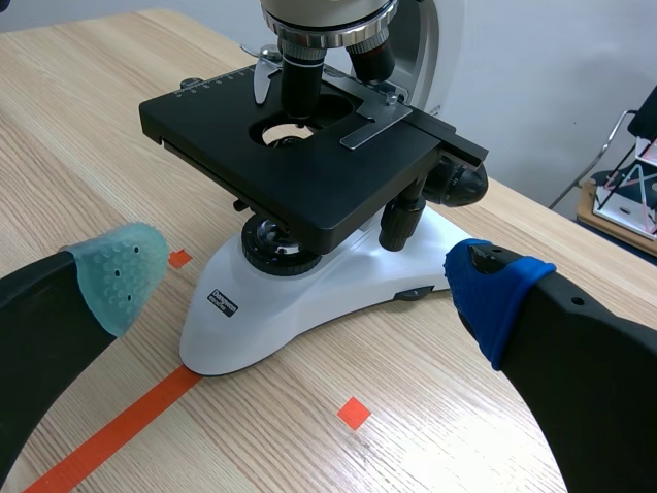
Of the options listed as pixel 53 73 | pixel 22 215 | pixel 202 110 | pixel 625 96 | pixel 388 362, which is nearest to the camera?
pixel 202 110

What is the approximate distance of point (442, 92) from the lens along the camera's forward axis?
0.997 ft

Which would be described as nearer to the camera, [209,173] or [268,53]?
[209,173]

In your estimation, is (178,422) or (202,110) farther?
(178,422)

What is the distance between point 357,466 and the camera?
28.9 centimetres

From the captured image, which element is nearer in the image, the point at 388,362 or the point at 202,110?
the point at 202,110

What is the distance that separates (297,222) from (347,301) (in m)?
0.170

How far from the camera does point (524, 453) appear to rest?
0.314m

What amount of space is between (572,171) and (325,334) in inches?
55.08

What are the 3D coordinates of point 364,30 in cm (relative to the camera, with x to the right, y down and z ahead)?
(1.8, -10.5, 19.4)

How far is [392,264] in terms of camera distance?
1.150 feet

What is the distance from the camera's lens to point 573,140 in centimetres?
133.5

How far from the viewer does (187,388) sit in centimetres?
30.9

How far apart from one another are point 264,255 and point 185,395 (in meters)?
0.122

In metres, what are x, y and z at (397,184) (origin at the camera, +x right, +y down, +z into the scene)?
(0.037, -0.033, 0.216)

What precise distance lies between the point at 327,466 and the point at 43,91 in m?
0.594

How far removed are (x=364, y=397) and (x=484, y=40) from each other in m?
1.270

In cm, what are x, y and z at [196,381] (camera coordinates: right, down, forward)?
(-10.2, 10.4, 31.4)

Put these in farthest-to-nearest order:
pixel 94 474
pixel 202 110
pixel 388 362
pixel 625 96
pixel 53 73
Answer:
pixel 625 96 > pixel 53 73 > pixel 388 362 > pixel 94 474 > pixel 202 110

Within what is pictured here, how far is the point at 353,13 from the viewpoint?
0.605ft

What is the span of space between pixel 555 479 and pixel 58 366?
1.158ft

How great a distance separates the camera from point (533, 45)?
1.197 m

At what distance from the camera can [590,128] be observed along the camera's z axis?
129.6cm
